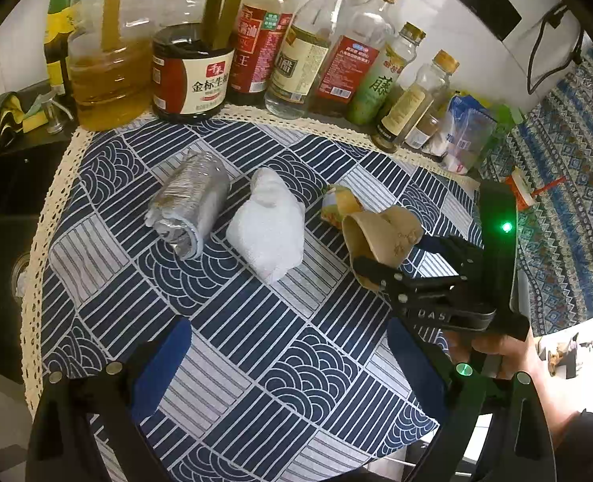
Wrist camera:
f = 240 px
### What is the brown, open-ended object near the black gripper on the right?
A crumpled paper cup.

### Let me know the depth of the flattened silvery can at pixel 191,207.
About 15.4 cm from the camera.

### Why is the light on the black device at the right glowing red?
It is glowing green, not red.

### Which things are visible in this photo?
The photo shows bottles and jars, a patterned blue and white cloth, a crumpled silvery item, a white crumpled item, a brown paper cup, black gripper parts and part of a person's hand.

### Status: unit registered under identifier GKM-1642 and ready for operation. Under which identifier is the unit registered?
The unit is registered under the identifier GKM-1642.

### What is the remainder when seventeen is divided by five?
The remainder when seventeen is divided by five is two.

